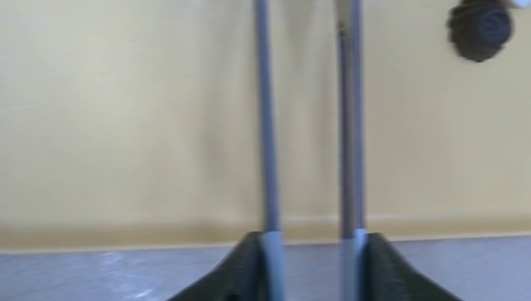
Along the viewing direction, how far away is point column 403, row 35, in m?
0.212 m

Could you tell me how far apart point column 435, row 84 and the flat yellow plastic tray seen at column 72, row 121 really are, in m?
0.160 m

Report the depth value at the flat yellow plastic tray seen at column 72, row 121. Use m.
0.200 m

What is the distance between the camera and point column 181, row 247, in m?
0.203 m

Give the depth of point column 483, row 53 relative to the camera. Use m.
0.209 m

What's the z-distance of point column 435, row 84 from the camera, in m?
0.216 m

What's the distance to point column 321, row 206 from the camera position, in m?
0.217 m

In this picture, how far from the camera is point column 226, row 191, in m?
0.210 m

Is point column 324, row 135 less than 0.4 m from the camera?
yes

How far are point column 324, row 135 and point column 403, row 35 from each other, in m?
0.058 m

